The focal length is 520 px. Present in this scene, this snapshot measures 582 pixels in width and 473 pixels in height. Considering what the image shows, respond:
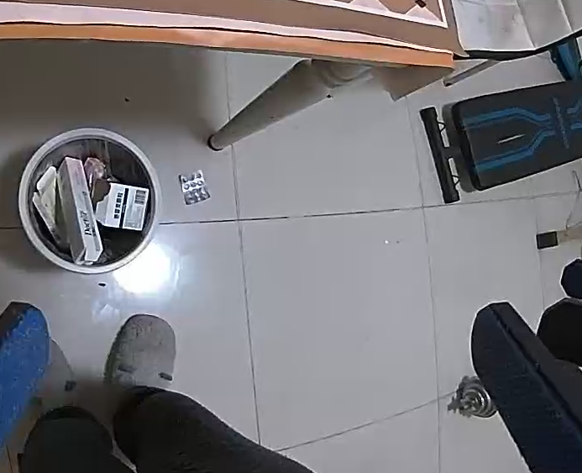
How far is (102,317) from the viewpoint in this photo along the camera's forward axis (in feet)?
3.544

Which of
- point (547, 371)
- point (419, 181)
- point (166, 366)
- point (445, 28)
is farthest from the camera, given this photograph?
point (419, 181)

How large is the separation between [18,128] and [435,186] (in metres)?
1.208

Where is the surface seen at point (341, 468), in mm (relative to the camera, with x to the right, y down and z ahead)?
(147, 655, 1346)

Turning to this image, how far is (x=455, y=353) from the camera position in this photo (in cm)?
157.7

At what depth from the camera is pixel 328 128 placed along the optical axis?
1403mm

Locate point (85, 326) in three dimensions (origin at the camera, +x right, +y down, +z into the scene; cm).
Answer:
(-44.4, 20.8, 106.0)

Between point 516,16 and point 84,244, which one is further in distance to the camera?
point 516,16

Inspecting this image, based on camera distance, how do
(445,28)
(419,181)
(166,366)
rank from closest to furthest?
(445,28)
(166,366)
(419,181)

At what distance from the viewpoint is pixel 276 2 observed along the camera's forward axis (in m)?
0.494

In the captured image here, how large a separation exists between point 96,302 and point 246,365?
15.45 inches

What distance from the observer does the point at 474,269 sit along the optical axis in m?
1.640

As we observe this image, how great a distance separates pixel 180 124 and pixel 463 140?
2.970ft

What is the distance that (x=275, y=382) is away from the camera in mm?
1271

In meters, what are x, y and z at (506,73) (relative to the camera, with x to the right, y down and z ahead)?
(0.860, -0.610, 1.832)

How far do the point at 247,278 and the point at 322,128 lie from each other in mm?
462

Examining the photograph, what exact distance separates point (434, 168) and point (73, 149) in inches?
43.83

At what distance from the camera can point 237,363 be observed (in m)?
1.227

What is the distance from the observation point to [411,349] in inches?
58.51

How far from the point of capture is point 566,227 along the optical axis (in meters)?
1.956

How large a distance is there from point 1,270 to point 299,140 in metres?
0.814

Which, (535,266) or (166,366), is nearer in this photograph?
(166,366)
